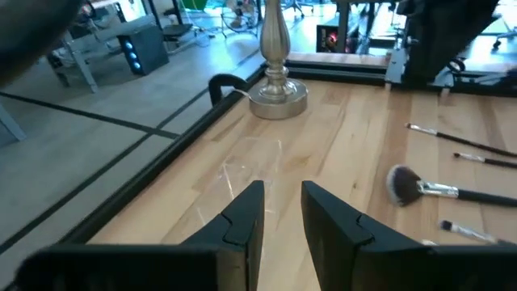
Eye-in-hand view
Operator: How far is the slim makeup brush at x=431, y=132 displaced sideways from the gripper fingers?
(A) right by 27.9 centimetres (B) left by 27.9 centimetres
Robot: (A)
Operator: How far does the TCP still need to travel forward to reach the level of the slim makeup brush at x=431, y=132?
(A) 20.1 centimetres (B) 12.4 centimetres (C) 32.7 centimetres
Robot: (C)
Operator: Is the thin brush at x=474, y=158 within a radius of 69 centimetres around the gripper fingertips?
(A) No (B) Yes
Robot: (B)
